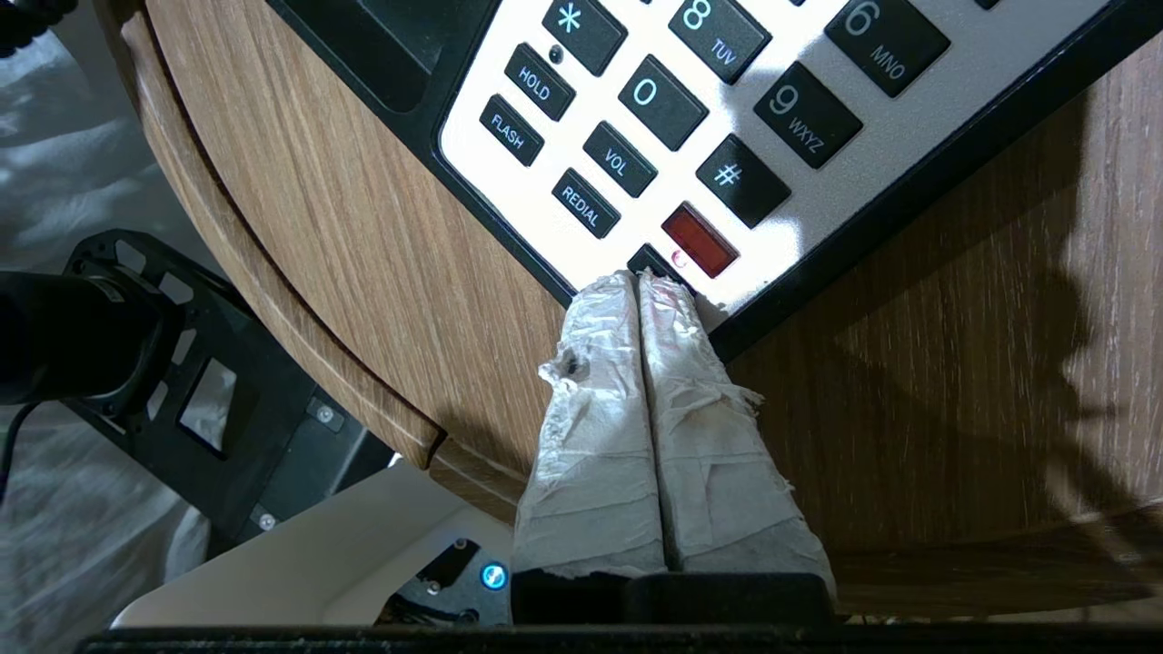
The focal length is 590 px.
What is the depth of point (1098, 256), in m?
0.117
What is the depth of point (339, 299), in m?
0.207
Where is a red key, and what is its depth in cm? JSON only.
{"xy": [699, 241], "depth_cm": 11.5}
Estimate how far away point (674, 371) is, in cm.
9.6
